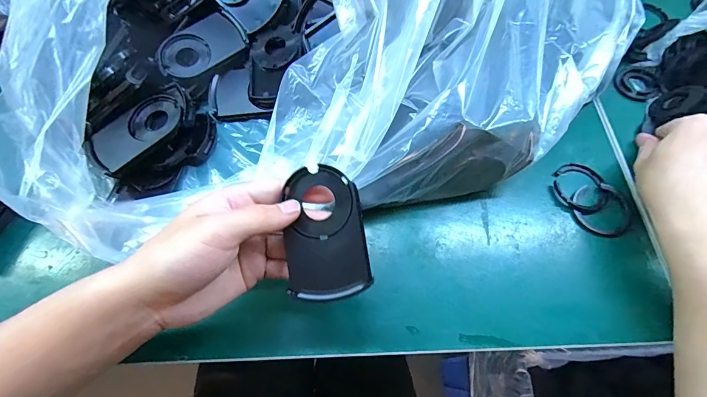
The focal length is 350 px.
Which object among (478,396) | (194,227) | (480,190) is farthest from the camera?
(478,396)

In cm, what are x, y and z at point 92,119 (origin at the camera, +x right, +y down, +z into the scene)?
(-24.6, -7.4, 33.2)

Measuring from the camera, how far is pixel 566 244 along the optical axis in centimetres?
31.8

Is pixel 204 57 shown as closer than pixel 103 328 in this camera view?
No

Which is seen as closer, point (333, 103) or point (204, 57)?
point (333, 103)

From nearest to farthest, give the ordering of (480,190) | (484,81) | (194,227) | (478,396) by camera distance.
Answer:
(194,227) → (484,81) → (480,190) → (478,396)

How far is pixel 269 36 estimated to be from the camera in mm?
382

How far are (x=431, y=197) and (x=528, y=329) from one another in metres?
0.136

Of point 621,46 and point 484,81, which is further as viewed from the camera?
point 621,46

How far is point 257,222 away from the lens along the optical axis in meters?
0.219

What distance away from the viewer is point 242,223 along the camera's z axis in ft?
0.697

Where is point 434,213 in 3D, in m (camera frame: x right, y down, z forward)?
(0.077, 0.015, 0.334)

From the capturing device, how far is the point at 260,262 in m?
0.257

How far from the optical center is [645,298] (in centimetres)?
29.5

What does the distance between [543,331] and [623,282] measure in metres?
0.087

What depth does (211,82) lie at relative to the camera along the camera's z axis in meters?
0.379

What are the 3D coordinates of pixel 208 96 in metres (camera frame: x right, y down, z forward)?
(-0.155, -0.108, 0.375)

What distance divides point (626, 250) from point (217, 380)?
566 mm

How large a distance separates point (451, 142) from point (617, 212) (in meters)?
0.185

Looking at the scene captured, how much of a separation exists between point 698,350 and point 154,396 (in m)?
1.345

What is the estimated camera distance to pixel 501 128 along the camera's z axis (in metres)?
0.277

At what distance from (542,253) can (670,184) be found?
4.22 inches

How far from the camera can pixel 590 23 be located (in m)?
0.337
